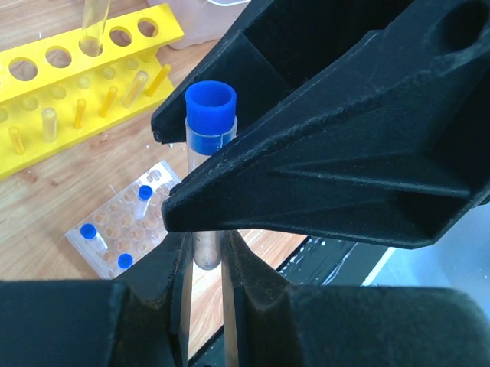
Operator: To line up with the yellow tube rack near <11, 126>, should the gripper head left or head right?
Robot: left
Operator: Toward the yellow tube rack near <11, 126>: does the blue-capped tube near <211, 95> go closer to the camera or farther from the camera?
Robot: farther
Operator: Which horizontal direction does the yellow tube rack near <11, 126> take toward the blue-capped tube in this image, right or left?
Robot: right
